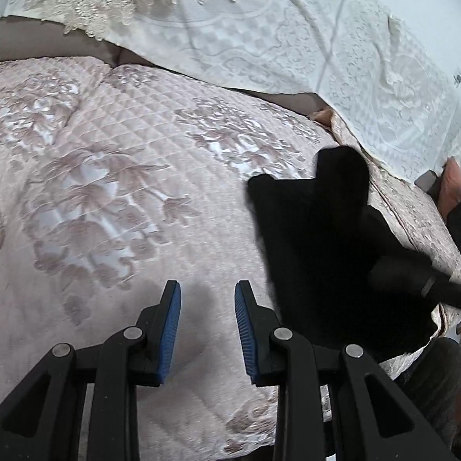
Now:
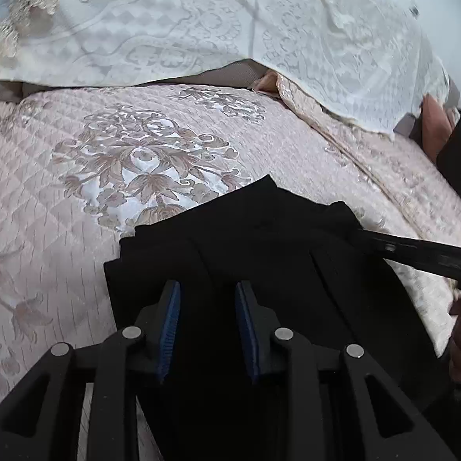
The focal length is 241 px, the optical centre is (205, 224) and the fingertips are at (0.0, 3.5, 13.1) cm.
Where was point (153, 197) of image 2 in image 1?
[258, 167]
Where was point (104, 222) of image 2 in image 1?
[230, 169]
